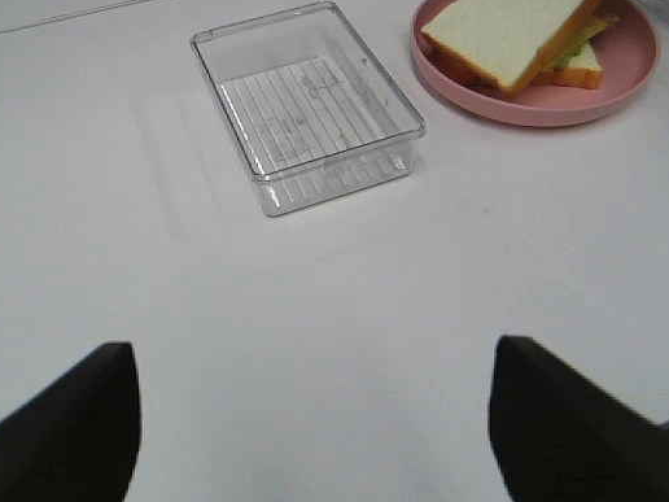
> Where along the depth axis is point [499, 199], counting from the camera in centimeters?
48.1cm
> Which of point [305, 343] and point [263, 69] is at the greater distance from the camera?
point [263, 69]
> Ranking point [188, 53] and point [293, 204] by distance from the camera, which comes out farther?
point [188, 53]
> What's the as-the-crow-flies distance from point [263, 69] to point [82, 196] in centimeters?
20.4cm
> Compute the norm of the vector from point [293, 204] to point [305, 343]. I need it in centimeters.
11.5cm
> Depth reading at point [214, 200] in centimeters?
48.5cm
